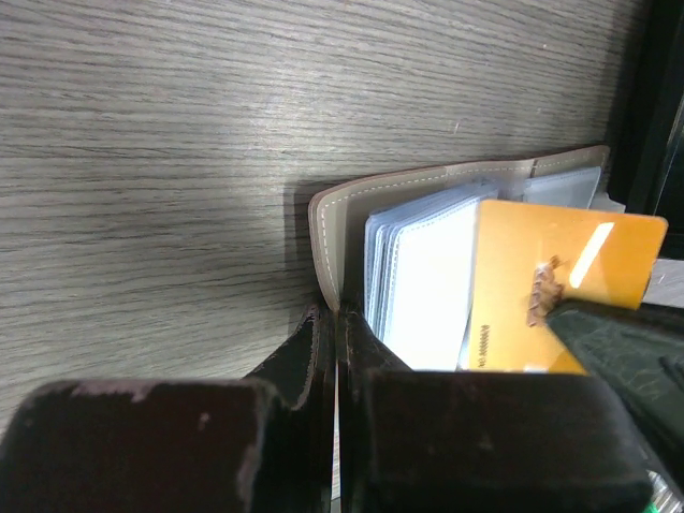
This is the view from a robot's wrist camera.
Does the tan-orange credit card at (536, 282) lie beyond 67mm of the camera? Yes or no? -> Yes
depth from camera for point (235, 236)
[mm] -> 123mm
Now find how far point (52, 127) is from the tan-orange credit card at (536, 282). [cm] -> 14.8cm
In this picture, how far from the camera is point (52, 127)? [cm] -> 8.9cm
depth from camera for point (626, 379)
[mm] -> 144mm
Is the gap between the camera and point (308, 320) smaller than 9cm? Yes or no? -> No
